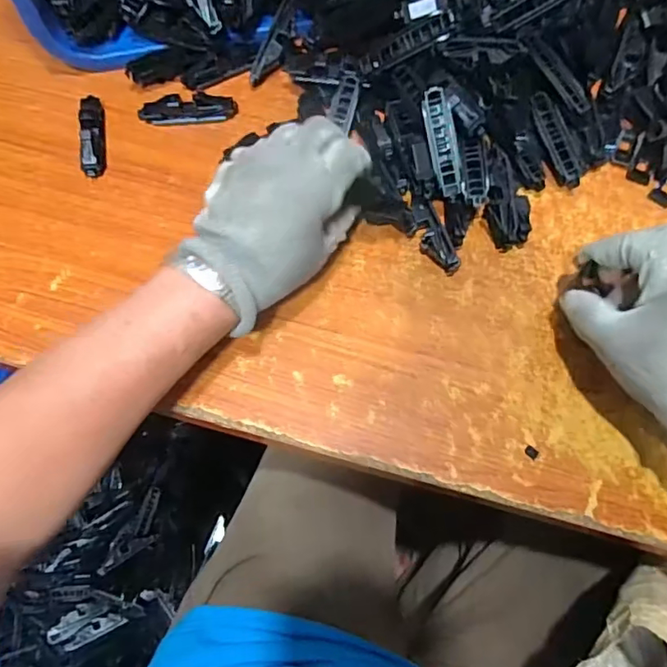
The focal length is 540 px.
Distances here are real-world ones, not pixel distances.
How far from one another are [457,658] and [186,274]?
390 mm

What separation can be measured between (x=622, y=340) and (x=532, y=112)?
0.696 feet

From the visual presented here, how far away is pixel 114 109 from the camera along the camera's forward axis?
0.49m

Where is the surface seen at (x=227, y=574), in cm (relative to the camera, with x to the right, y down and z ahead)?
(-8.7, 19.8, 42.9)

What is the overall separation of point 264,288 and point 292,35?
271 millimetres

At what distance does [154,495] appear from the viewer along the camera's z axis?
2.393ft

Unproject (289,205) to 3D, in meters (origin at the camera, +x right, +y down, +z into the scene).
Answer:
(-0.027, -0.076, 0.334)

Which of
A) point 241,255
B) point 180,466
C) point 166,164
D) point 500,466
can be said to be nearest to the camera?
point 241,255

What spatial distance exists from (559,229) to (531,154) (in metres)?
0.06

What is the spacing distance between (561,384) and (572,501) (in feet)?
0.27

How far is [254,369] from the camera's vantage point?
0.39m

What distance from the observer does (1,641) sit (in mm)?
651

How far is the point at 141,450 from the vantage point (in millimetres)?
780

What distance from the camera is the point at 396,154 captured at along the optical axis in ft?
1.43

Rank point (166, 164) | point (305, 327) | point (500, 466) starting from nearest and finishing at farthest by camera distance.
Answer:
point (500, 466), point (305, 327), point (166, 164)

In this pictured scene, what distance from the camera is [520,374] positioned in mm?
395

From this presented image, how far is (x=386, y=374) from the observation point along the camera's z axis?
39.3cm

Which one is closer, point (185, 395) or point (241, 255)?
point (241, 255)

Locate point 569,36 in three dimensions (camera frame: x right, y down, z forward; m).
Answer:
(0.190, -0.238, 0.466)

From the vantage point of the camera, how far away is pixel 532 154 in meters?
0.45

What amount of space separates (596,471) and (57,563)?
2.187 ft

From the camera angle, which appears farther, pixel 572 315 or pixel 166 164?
pixel 166 164

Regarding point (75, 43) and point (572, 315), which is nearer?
point (572, 315)
